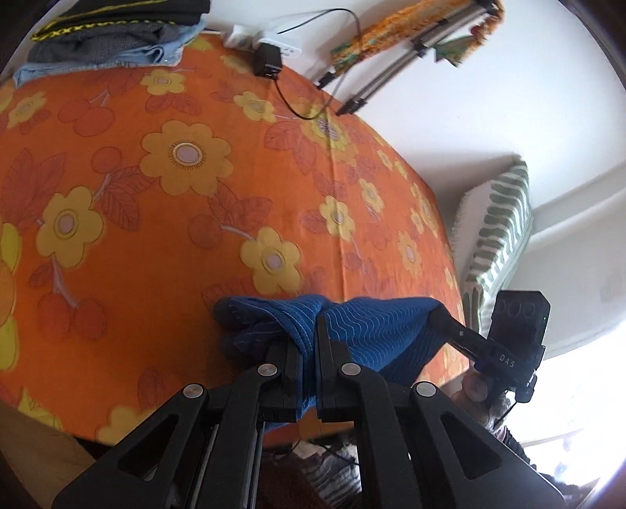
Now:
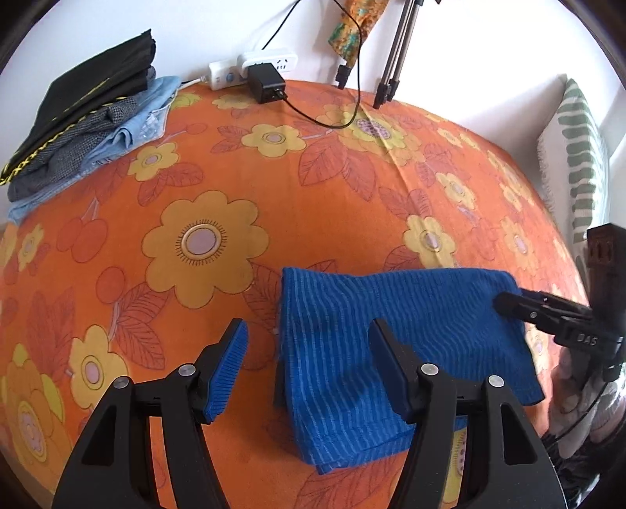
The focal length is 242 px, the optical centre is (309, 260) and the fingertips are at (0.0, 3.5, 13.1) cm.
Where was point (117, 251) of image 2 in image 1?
[119, 137]
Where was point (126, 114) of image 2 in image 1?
[169, 38]
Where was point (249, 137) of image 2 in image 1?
[239, 98]
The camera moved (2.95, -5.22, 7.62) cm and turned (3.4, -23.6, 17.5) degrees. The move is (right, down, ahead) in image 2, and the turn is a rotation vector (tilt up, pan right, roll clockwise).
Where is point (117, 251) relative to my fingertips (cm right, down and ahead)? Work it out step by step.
Match in image 1: (119, 137)
Lens distortion: too large to triangulate
Estimated depth ≈ 15.9 cm
Right of the camera ≈ -16.5 cm
Down from the camera ≈ -0.8 cm
From the fingertips = (right, down, depth) - fingertips = (-16.5, -0.8, 15.9) - (0.0, 3.5, 13.1) = (-16.5, -4.3, 2.8) cm
Would closing now pinch that exact spot? no
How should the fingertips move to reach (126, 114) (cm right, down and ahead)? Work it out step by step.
Match in image 1: (169, 38)
Lens distortion: too large to triangulate
Estimated depth ≈ 15.4 cm
Right of the camera ≈ -18.3 cm
Down from the camera ≈ -14.6 cm
From the fingertips = (right, down, depth) - fingertips = (-18.3, -14.6, 15.4) - (0.0, 3.5, 13.1) = (-18.3, -18.1, 2.3) cm
Would closing now pinch that exact spot? no
